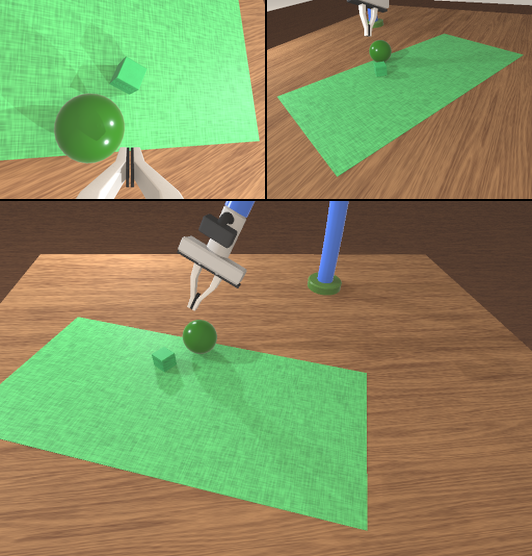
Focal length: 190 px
How much more remote from the camera is the cube at 128,75 than the ball at 89,128?
2.5 in.
Depth reading at pixel 53,198?
7.7 in.
closer to camera: pixel 237,126 or pixel 84,70?
Pixel 84,70.
Estimate, in the real 3D scene, the distance from the ball at 89,128 to the cube at 128,75.
3.4 in.
For pixel 72,22 and pixel 58,182, which is farther from the camera?
Pixel 72,22.
Determine the additional camera distance of pixel 230,155 over pixel 68,146.
5.6 in.
